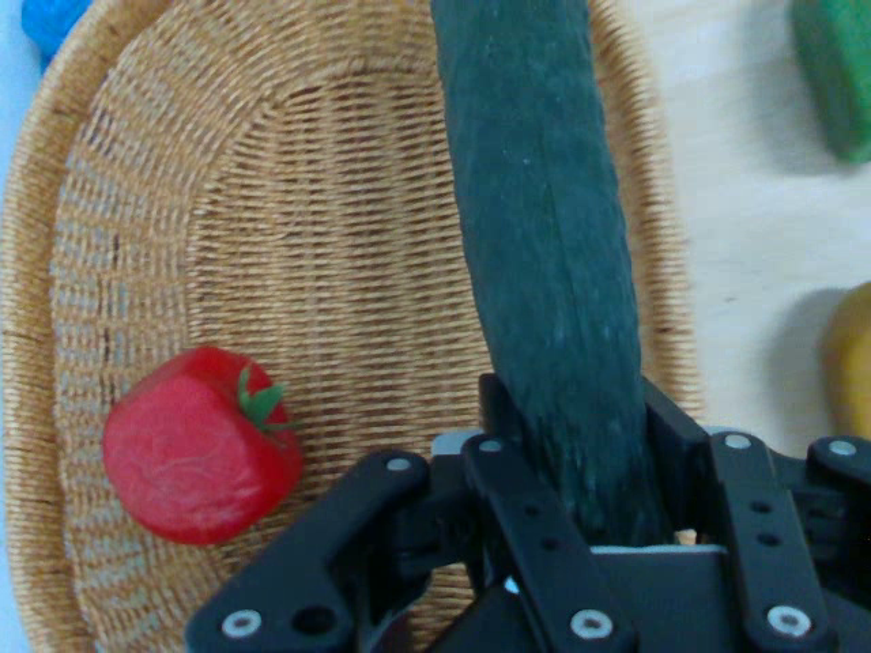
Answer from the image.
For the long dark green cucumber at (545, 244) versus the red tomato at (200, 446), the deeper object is the red tomato.
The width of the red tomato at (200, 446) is 0.073 m.
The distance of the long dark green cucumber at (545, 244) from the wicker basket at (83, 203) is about 0.277 m.
